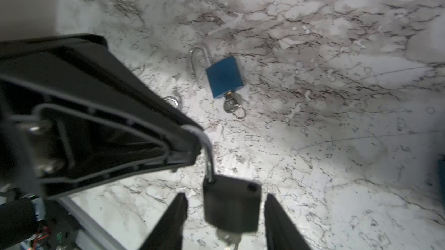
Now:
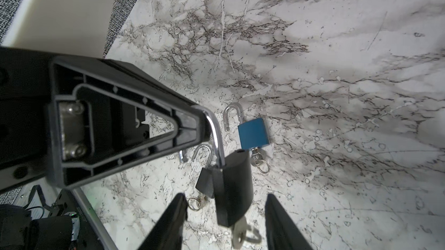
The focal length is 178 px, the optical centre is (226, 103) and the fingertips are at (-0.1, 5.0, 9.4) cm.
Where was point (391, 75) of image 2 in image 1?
out of view
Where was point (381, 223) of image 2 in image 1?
[362, 149]
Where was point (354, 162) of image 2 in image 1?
[337, 92]
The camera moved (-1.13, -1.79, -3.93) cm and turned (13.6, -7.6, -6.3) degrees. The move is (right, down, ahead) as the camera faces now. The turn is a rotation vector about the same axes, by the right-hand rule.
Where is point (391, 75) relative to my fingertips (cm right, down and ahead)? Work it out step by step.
Same point in image 1: out of view, so can't triangulate
Depth by eye ≈ 19.8 cm
Right of the camera ≈ 18.5 cm
Down from the camera ≈ -2.8 cm
Offset = (right, down, depth) − fingertips = (18.5, -2.8, 19.8) − (-0.1, 5.0, 9.4) = (18.6, -7.8, 10.4) cm
Would closing now pinch that exact spot? no
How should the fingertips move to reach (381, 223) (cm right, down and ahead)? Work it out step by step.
Same point in image 1: (362, 149)
Lens distortion: small
Without the rotation = (362, 149) rotated by (-13.6, 7.6, 6.3) degrees = (414, 229)
Shift in x = 414 − 381 = 33 px
Pixels from centre = 414 − 226 = 188 px
Depth = (focal length × move right − pixels from centre × move ahead) / shift = (178 × (-1.13) − 188 × (-3.93)) / 33 = (-201.14 − (-738.84)) / 33 = 537.7 / 33 = 16.3 cm
Right of the camera ≈ 14.3 cm
Down from the camera ≈ 10.4 cm
Offset = (right, down, depth) − fingertips = (14.3, 10.4, 16.3) − (-0.1, 5.0, 9.4) = (14.4, 5.4, 6.9) cm
Would closing now pinch that exact spot? no
